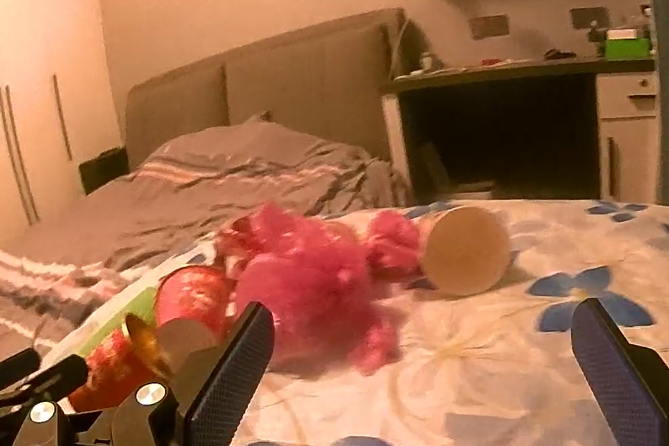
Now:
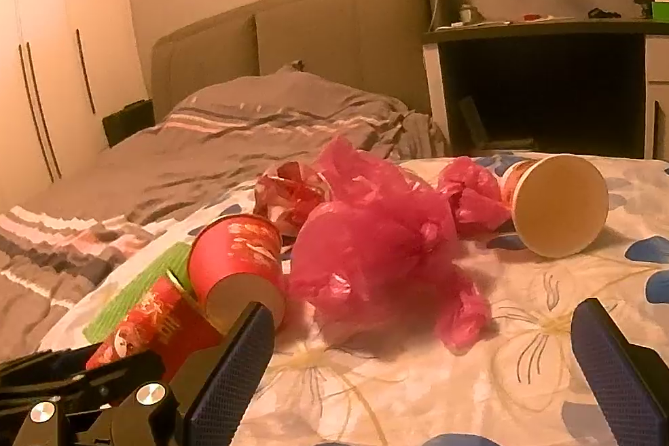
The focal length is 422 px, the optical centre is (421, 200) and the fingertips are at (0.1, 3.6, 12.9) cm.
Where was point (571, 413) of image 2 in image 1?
[453, 422]
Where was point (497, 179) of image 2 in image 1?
[418, 228]
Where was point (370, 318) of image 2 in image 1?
[298, 346]
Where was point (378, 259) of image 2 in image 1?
[302, 299]
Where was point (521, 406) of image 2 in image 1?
[412, 416]
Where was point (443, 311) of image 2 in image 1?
[358, 341]
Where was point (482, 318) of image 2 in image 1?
[388, 346]
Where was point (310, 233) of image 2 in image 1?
[246, 280]
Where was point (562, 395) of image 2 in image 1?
[447, 407]
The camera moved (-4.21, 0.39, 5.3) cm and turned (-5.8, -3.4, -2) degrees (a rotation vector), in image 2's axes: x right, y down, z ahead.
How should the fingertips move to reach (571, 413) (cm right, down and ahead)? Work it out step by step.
Match in image 1: (453, 422)
Lens distortion: too large to triangulate
Estimated depth ≈ 16.6 cm
Right of the camera ≈ 6.9 cm
Down from the camera ≈ 9.8 cm
From the fingertips = (right, down, depth) - fingertips = (6.9, 9.8, 16.6) - (0.1, 3.6, 12.9) = (6.8, 6.2, 3.7) cm
Between the fingers? no
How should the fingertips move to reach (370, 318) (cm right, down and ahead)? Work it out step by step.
Match in image 1: (298, 346)
Lens distortion: too large to triangulate
Estimated depth ≈ 21.9 cm
Right of the camera ≈ -2.7 cm
Down from the camera ≈ 6.3 cm
From the fingertips = (right, down, depth) - fingertips = (-2.7, 6.3, 21.9) - (0.1, 3.6, 12.9) = (-2.8, 2.7, 9.0) cm
Between the fingers? no
